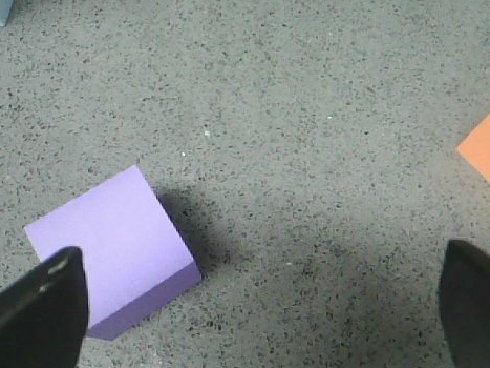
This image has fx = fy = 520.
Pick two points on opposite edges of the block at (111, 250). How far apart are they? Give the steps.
Physical size: about 7.5 cm
Edge pixels: (79, 196), (150, 313)
Size in pixels = sqrt((150 - 79)^2 + (313 - 196)^2) = 137 px
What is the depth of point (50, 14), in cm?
37.2
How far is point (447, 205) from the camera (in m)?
0.330
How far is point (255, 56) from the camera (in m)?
0.367
